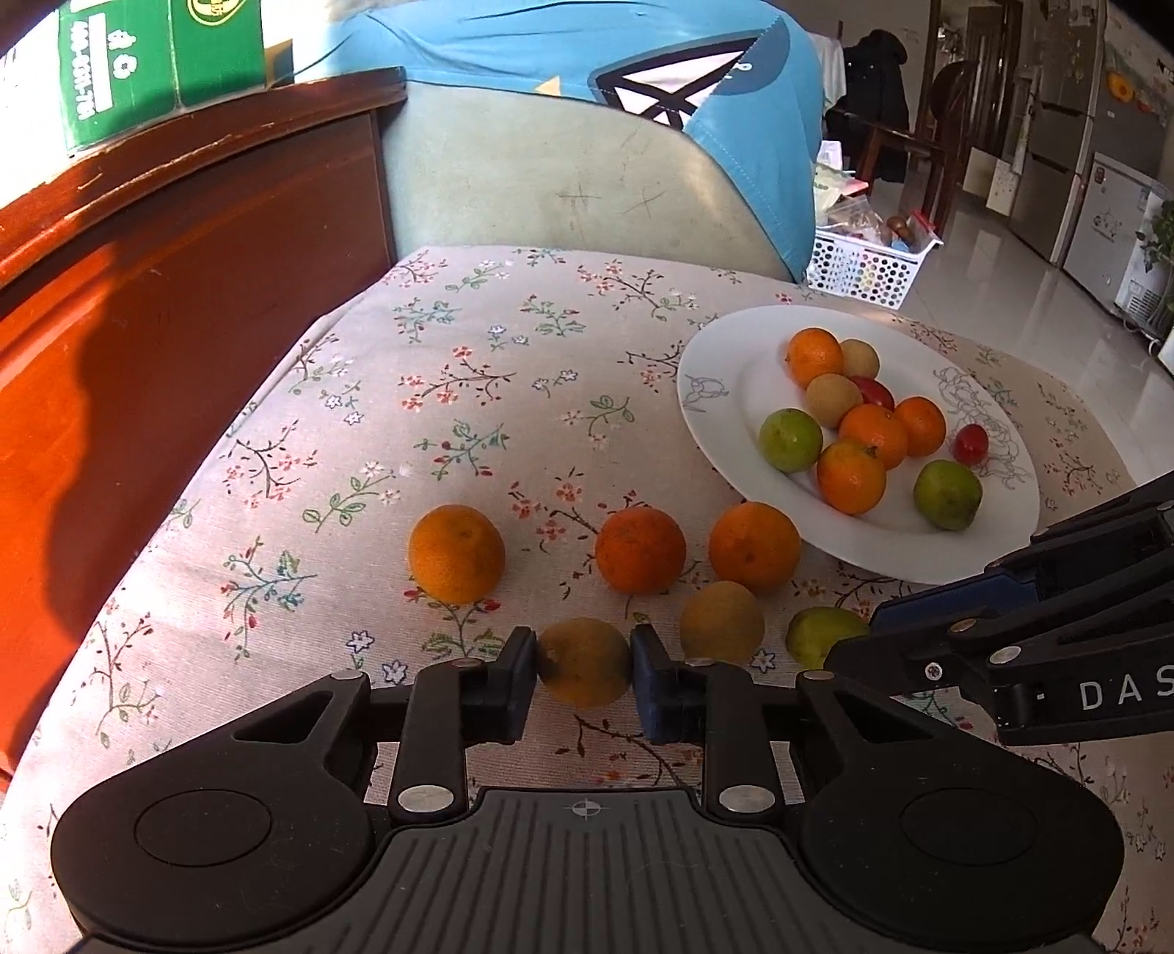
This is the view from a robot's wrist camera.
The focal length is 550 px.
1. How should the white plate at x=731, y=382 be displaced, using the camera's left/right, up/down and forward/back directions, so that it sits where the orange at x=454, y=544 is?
4.6 inches left, then 3.0 inches down, then 3.5 inches back
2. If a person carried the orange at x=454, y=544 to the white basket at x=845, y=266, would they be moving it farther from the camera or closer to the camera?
Farther
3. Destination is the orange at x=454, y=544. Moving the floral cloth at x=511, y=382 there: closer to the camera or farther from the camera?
Closer
